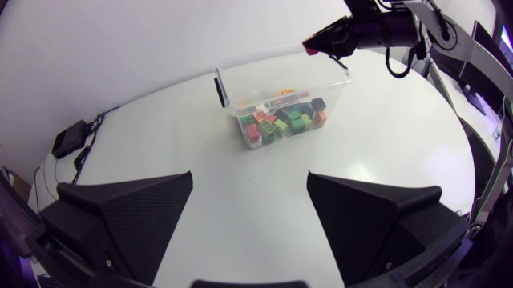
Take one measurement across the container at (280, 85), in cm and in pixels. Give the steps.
Physical size ~ 22.9 cm
Edges: (273, 48), (300, 133)
Apparent size = sqrt((300 - 273)**2 + (133 - 48)**2) = 89 px
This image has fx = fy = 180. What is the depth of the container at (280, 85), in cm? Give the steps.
Depth = focal length * physical size / apparent size = 180 * 22.9 / 89 = 46.3 cm
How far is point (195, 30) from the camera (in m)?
0.542
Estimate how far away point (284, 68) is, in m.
0.472
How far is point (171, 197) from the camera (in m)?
0.084
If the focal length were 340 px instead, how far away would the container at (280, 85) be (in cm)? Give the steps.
Depth = focal length * physical size / apparent size = 340 * 22.9 / 89 = 87.5 cm
